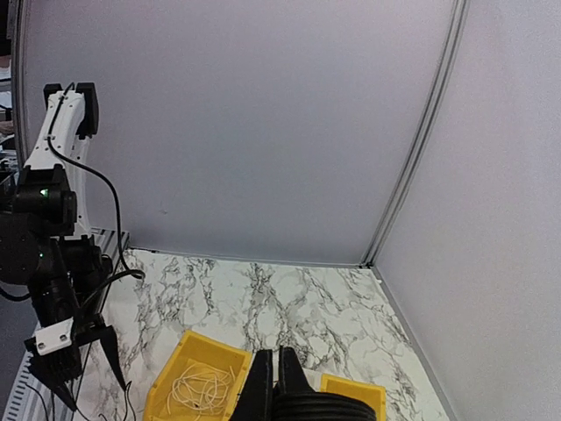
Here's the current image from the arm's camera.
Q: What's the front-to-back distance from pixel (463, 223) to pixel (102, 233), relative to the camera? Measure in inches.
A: 6 in
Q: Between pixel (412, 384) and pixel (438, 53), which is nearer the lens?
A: pixel (412, 384)
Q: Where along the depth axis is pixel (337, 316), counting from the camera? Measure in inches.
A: 27 in
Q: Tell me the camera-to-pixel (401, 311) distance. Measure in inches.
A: 29 in
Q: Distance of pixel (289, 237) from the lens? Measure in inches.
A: 34 in
